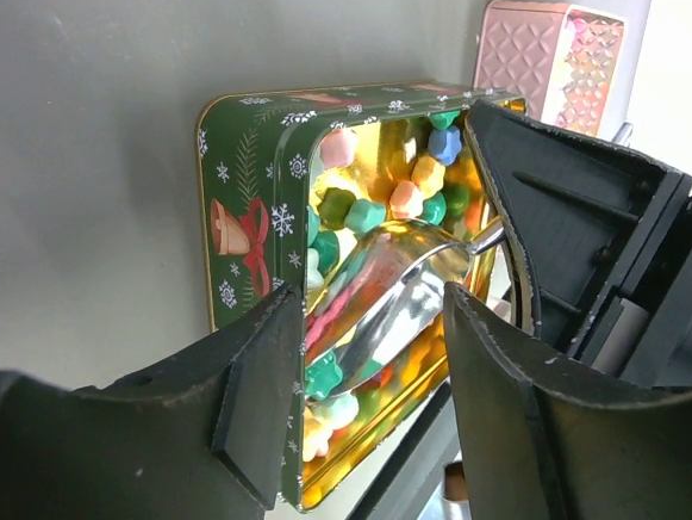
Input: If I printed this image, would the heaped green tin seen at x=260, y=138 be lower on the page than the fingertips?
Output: No.
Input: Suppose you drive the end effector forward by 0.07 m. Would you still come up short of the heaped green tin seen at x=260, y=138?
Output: no
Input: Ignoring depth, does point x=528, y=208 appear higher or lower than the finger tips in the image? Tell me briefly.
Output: In the image, point x=528, y=208 appears higher than the finger tips.
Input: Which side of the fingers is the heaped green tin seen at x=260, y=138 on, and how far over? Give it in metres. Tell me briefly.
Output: 0.033 m left or so.
